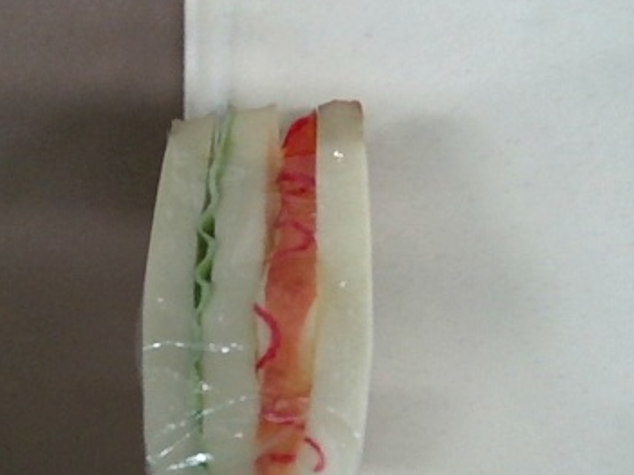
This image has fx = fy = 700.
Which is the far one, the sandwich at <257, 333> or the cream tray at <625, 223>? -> the cream tray
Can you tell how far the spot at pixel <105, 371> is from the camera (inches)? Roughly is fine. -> 9 inches
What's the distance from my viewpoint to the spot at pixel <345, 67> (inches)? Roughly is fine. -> 8 inches
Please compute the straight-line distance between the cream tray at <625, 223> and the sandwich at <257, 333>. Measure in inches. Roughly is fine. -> 5 inches
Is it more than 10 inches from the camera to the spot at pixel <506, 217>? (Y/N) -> N
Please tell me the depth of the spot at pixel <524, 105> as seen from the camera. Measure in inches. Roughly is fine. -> 8 inches
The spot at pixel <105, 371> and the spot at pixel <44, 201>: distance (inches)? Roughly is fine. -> 2 inches
